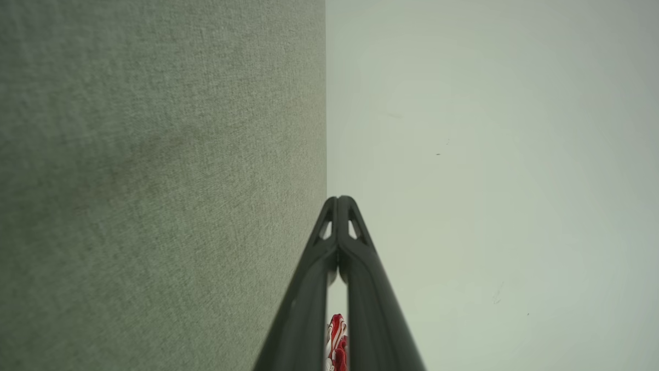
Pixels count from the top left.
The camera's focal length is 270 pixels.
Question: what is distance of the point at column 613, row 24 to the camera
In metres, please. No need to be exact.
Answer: 0.32 metres

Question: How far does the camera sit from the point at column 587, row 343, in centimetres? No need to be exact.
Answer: 45 centimetres

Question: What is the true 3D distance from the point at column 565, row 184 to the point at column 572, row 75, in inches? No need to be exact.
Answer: 6 inches

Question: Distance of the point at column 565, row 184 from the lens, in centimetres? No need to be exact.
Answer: 37 centimetres

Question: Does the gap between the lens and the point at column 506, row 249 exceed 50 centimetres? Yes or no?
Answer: No

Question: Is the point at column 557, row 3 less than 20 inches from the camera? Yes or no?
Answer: Yes

